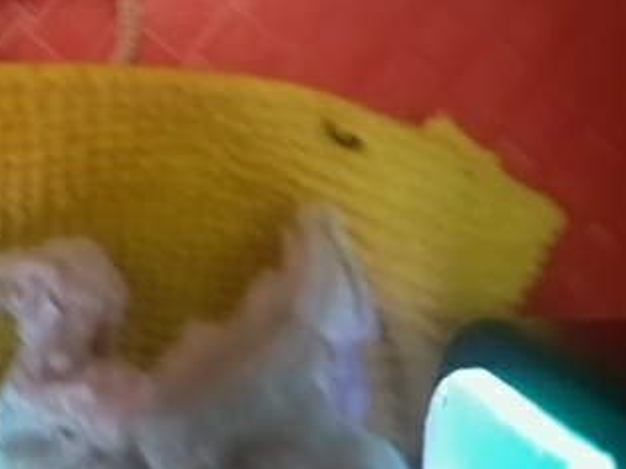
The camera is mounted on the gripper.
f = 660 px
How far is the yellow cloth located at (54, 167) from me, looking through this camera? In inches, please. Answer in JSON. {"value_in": 2.2}
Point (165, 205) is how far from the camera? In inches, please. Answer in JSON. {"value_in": 2.5}
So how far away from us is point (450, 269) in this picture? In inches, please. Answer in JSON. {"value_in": 2.8}
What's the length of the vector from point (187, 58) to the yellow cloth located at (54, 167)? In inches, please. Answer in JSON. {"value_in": 0.9}
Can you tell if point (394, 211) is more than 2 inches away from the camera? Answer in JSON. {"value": true}
